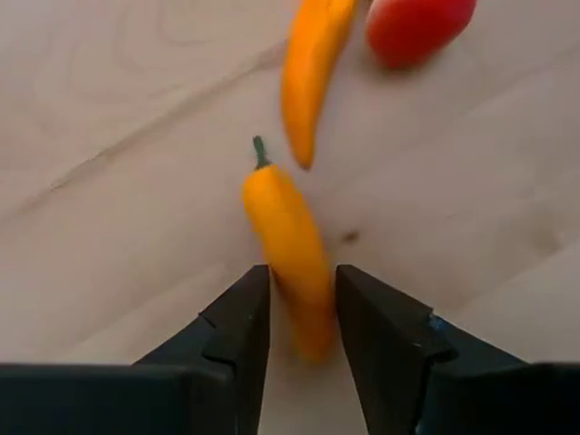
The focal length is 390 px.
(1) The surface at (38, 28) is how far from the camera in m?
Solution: 0.121
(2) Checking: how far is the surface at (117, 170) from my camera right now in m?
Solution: 0.118
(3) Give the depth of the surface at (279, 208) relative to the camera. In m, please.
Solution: 0.105
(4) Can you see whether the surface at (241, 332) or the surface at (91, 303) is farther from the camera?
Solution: surface at (91, 303)
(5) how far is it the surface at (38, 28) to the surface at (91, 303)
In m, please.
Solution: 0.090
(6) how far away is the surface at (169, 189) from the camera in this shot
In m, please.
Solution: 0.117
